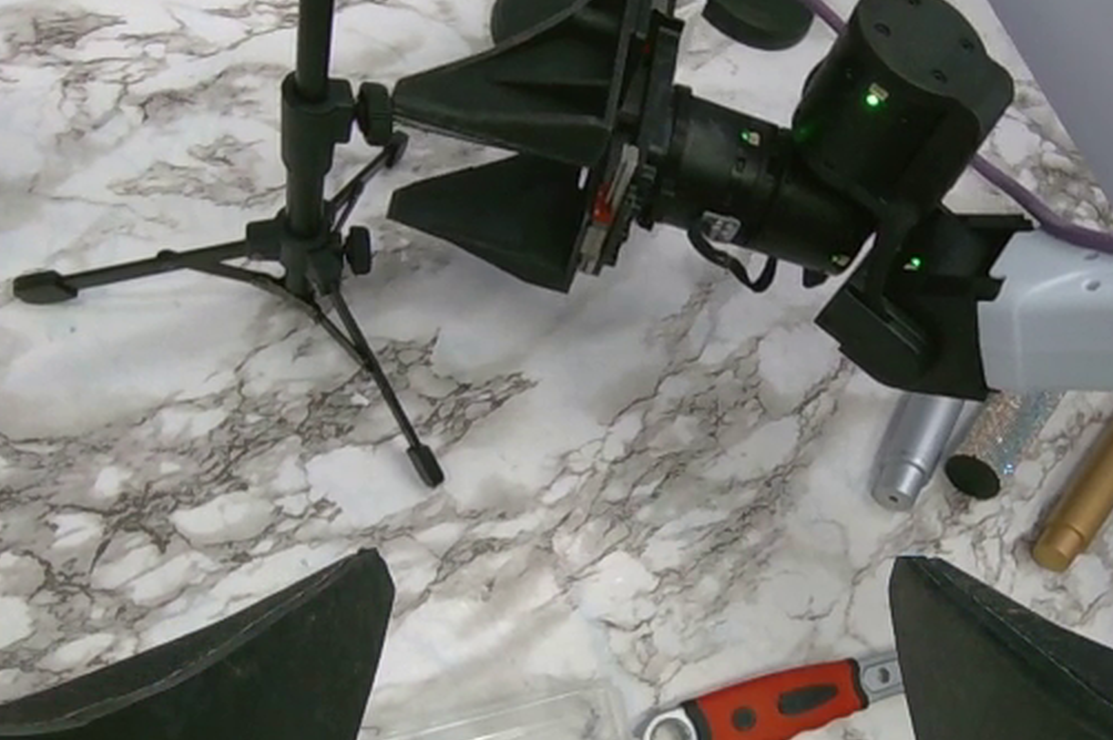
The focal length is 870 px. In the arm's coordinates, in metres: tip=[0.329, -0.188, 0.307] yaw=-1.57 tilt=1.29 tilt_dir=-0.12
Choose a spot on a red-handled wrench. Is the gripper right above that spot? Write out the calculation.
Red-handled wrench: pixel (757, 714)
Where the gripper would land: (418, 732)
Offset right in the picture ≈ 0.166 m
Offset up in the picture ≈ 0.014 m
Picture right, in the arm's axes = (cos(yaw), sin(yaw)) = (cos(-1.57), sin(-1.57)) = (0.001, -1.000)
Picture up, in the arm's axes = (-sin(yaw), cos(yaw)) = (1.000, 0.001)
Move = offset right · picture right + offset up · picture up = 0.166 · (0.001, -1.000) + 0.014 · (1.000, 0.001) = (0.014, -0.166) m
New position = tip + move = (0.329, -0.188) + (0.014, -0.166) = (0.343, -0.354) m
Length of the move = √(0.014² + (-0.166)²) = 0.167 m
Lined up (within 0.02 m)? 0.167 ≥ 0.02, so no
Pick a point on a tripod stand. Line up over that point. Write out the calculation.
Tripod stand: pixel (304, 240)
Where the gripper would land: (418, 732)
Offset right in the picture ≈ -0.080 m
Offset up in the picture ≈ 0.192 m
Picture right, in the arm's axes = (cos(yaw), sin(yaw)) = (cos(-1.57), sin(-1.57)) = (0.001, -1.000)
Picture up, in the arm's axes = (-sin(yaw), cos(yaw)) = (1.000, 0.001)
Move = offset right · picture right + offset up · picture up = -0.080 · (0.001, -1.000) + 0.192 · (1.000, 0.001) = (0.192, 0.080) m
New position = tip + move = (0.329, -0.188) + (0.192, 0.080) = (0.521, -0.108) m
Length of the move = √(0.192² + 0.080²) = 0.208 m
Lined up before moving (within 0.02 m)? 0.208 ≥ 0.02, so no
